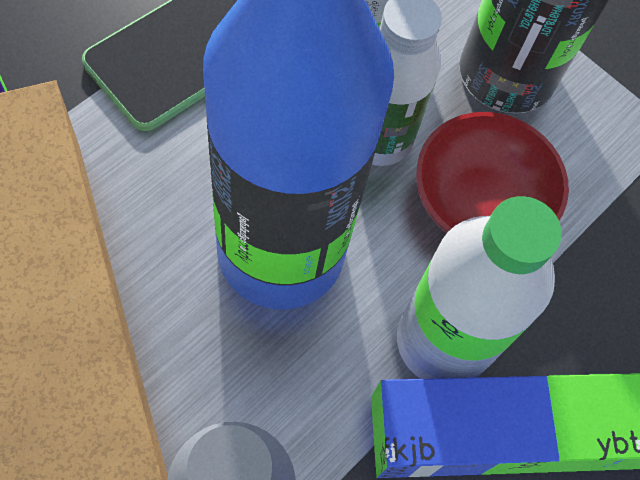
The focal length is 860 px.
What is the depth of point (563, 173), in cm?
51.9
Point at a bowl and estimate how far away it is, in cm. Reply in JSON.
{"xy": [487, 168], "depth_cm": 54.1}
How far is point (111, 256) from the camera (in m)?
0.502
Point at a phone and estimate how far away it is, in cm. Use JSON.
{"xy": [157, 60], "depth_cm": 54.8}
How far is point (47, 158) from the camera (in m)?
0.443
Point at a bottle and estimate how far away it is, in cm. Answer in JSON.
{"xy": [480, 290], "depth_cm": 37.6}
